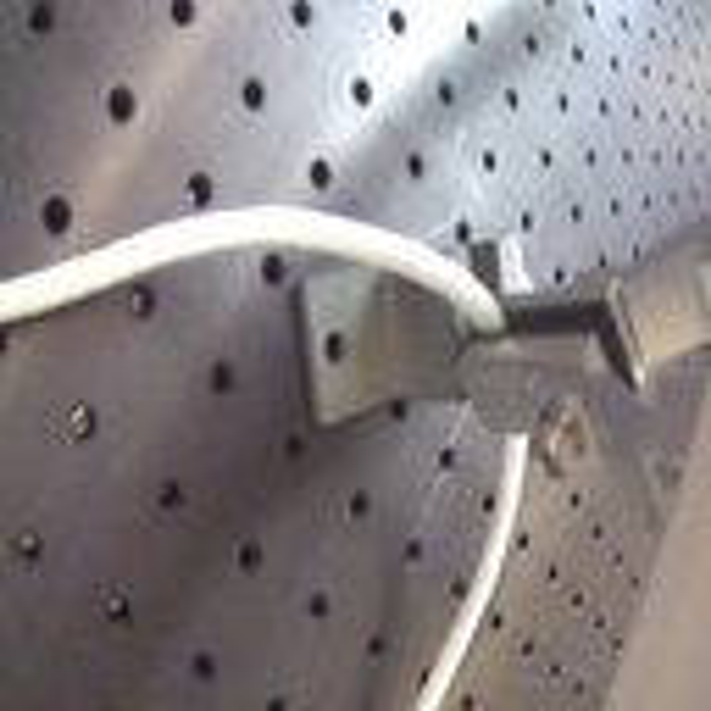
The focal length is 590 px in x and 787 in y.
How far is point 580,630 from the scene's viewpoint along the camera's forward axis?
23.1cm

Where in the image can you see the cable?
(252, 236)

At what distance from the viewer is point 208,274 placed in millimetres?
133

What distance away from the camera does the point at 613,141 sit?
0.793 ft

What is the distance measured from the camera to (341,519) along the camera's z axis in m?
0.16

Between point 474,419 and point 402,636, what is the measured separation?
0.06 m

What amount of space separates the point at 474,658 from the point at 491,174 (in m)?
0.12

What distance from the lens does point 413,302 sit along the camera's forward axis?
0.15 metres

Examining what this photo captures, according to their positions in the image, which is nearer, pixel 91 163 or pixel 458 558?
pixel 91 163

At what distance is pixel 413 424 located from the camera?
17.2cm

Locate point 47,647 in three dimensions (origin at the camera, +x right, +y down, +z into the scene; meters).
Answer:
(-0.069, 0.048, 0.111)

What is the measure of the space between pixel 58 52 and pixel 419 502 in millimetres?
134

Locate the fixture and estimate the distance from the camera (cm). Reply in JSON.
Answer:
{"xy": [374, 347], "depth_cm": 15.8}

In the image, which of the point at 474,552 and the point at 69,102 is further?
the point at 474,552

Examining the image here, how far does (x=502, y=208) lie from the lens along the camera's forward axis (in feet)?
0.64

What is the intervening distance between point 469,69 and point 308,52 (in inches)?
2.48

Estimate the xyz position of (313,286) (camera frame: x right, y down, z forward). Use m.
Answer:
(-0.012, -0.014, 0.145)

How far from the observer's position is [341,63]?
154mm

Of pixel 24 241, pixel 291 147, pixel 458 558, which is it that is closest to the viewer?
pixel 24 241
